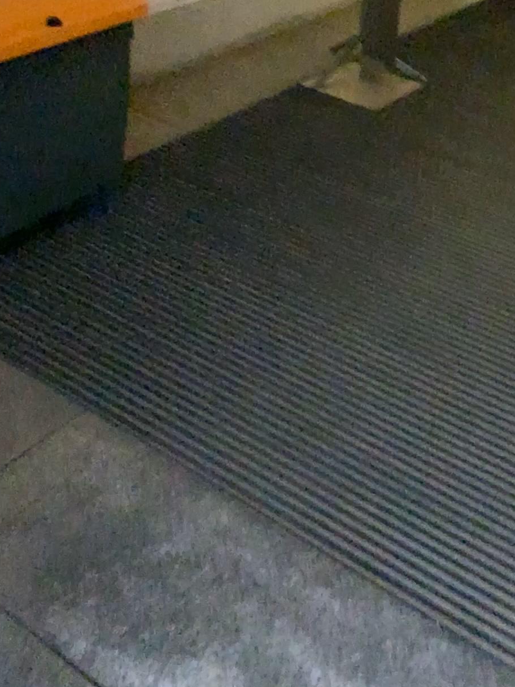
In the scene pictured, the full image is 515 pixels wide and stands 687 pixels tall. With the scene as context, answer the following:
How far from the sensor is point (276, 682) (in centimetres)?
161

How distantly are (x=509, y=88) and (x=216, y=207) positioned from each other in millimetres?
1795

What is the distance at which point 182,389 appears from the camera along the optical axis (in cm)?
225

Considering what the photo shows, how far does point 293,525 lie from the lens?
1.90 metres

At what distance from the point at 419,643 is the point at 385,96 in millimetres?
2717

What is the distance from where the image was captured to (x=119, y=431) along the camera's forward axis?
211 cm

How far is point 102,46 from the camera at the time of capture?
254cm

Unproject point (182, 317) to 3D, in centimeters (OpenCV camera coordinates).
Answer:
(-21, -7, 251)

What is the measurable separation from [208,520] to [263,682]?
386 millimetres

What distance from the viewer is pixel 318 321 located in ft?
8.24

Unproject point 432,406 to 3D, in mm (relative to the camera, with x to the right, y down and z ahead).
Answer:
(436, 156, 2240)

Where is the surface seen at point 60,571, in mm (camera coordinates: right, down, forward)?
(-384, 443, 1783)

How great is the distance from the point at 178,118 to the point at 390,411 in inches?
73.0

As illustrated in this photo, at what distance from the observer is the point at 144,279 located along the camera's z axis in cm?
265

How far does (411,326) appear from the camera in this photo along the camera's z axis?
2.51m

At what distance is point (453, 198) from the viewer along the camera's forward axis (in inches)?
124

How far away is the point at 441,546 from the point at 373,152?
1.93m
